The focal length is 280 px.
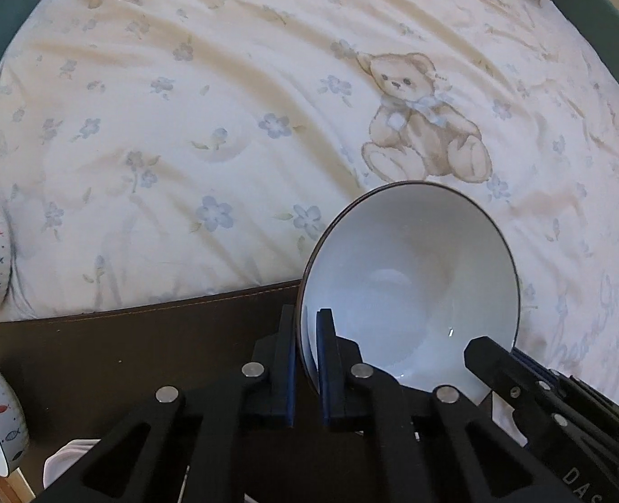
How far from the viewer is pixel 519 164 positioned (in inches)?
7.10

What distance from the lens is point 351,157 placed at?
0.176m

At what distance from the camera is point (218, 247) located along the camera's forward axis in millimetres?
161

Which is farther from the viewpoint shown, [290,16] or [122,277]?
[290,16]

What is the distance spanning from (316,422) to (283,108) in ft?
0.687

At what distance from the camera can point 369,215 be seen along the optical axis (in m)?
0.120

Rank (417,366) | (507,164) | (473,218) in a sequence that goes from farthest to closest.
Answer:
(507,164), (417,366), (473,218)

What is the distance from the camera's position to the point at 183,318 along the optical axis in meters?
0.153

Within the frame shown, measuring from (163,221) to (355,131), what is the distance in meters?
0.142

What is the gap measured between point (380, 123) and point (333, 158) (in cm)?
4.9

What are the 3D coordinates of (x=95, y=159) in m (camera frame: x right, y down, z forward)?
(-0.164, -0.069, 0.158)

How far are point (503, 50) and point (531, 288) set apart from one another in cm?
28.2

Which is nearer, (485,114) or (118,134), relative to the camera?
(118,134)

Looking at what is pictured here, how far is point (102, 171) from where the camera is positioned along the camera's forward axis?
0.517ft

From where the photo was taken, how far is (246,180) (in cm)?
16.8

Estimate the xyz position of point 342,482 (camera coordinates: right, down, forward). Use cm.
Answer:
(2.4, 16.2, 14.5)

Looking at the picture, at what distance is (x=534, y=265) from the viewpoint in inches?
6.68
